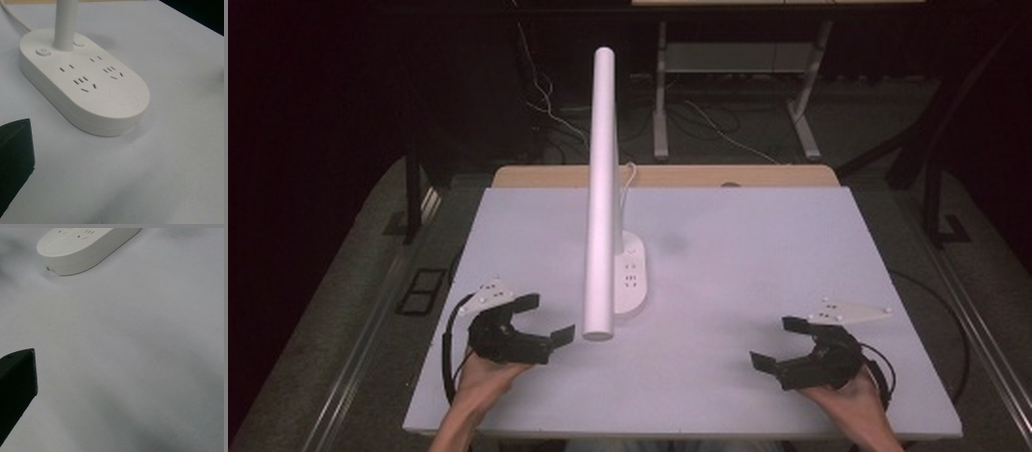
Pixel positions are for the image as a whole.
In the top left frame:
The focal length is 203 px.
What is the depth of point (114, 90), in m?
0.217
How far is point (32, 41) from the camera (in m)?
0.241
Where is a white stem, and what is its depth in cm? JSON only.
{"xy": [65, 23], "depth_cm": 22.0}
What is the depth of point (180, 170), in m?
0.206
